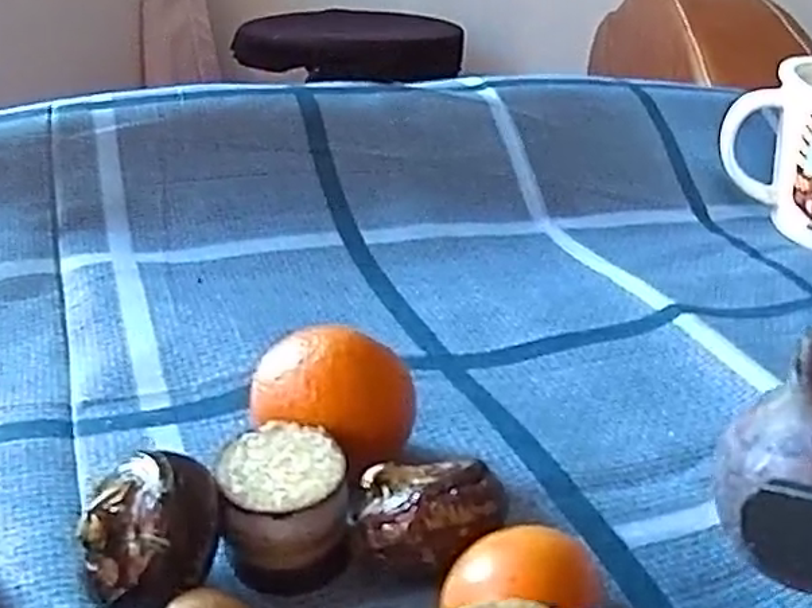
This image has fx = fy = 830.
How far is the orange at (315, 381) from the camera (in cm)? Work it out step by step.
Real size ≈ 4.6 cm
Opposite edges: (263, 356), (411, 429)
Size in pixels = √((411 - 263)² + (429 - 356)²) = 165 px
Depth = focal length · real size / size in pixels = 830 · 4.6 / 165 = 23.1 cm
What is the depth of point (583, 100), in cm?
45.3
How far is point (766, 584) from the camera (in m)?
0.220
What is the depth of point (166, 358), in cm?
27.8
